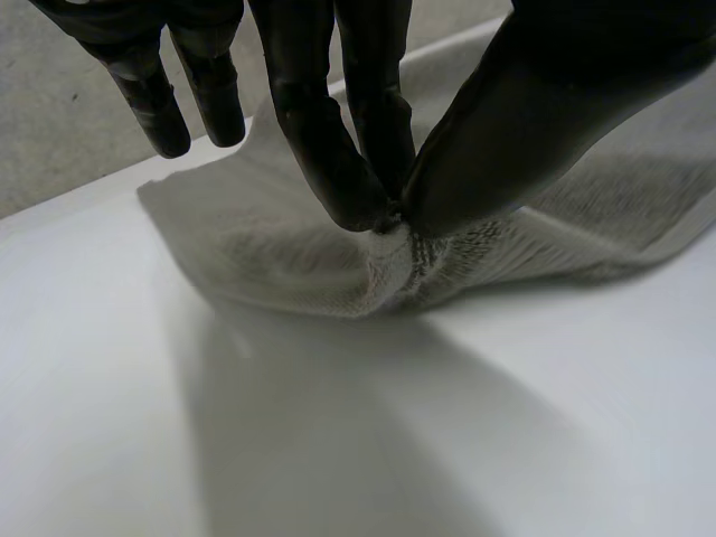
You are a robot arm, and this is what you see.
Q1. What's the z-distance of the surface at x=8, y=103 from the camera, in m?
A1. 0.518 m, roughly.

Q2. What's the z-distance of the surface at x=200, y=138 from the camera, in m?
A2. 0.630 m, roughly.

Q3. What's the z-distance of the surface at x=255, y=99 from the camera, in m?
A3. 0.652 m, roughly.

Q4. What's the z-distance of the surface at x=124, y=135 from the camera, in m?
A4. 0.588 m, roughly.

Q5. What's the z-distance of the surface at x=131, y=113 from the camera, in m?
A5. 0.583 m, roughly.

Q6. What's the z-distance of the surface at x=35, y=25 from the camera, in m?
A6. 0.504 m, roughly.

